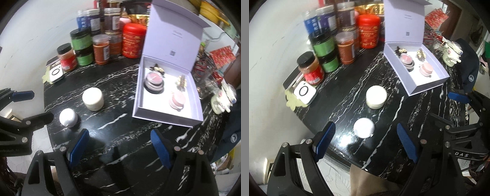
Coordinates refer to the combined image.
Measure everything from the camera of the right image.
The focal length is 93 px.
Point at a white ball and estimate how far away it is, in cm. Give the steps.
Pixel: (364, 128)
Edge pixels: (355, 121), (372, 134)
Apparent size = sqrt((372 - 355)^2 + (134 - 121)^2) = 21 px
True size: about 4.9 cm
Depth = focal length * true size / apparent size = 93 * 4.9 / 21 = 21.7 cm
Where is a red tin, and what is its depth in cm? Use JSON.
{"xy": [368, 30], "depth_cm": 30.6}
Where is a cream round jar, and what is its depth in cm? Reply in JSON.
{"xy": [376, 97], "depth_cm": 23.1}
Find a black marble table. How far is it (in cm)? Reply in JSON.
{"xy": [354, 75], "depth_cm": 32.2}
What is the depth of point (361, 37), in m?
0.343
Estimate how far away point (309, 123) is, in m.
0.238
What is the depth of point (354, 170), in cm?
33.5
